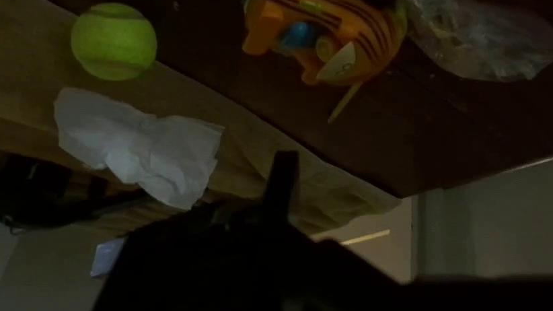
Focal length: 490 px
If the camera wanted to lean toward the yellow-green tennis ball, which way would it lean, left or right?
left
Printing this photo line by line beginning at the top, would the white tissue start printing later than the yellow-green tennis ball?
yes
